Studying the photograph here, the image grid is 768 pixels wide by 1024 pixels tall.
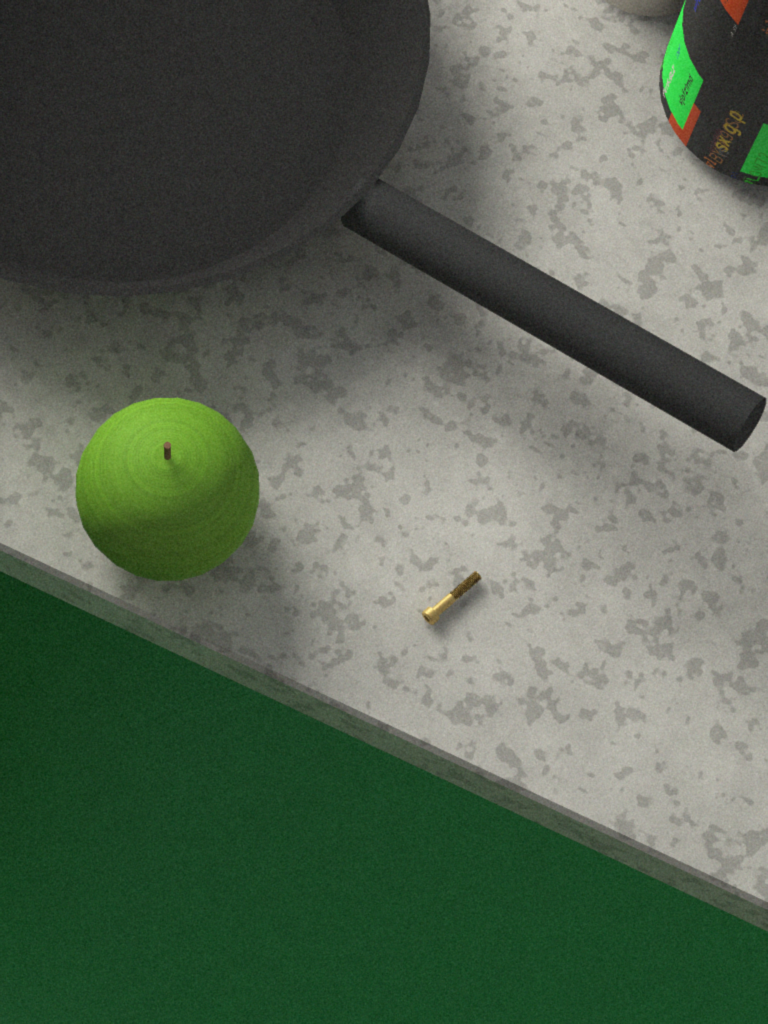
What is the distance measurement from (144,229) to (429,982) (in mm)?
901

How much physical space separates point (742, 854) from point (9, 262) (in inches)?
13.63

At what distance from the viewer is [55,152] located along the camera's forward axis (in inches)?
32.14

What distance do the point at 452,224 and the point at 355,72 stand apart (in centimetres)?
10.7

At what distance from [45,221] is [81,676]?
0.867 meters

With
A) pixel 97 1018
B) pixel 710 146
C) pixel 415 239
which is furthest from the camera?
pixel 97 1018

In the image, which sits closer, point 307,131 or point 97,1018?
point 307,131

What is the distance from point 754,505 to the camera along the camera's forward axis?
79.4cm

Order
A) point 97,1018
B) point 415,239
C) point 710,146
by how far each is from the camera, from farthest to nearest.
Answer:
point 97,1018
point 710,146
point 415,239

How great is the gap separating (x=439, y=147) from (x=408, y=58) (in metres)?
0.044

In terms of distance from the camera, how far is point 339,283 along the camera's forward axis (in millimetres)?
812

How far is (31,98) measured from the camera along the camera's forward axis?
824 millimetres

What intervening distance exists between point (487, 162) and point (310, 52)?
85 millimetres

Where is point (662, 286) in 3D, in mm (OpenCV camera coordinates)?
(110, -89, 824)

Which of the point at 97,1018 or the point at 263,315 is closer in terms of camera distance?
the point at 263,315

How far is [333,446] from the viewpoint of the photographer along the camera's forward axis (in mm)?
786

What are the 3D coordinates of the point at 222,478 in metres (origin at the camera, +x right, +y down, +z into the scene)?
(-0.056, -0.012, 0.719)

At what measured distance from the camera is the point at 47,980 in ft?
5.070

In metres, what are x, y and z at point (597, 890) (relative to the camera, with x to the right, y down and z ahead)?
(0.164, 0.291, 1.607)

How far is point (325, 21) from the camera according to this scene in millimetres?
850

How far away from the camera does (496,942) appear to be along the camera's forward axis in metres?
1.586

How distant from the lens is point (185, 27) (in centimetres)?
84.3

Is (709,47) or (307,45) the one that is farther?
(307,45)
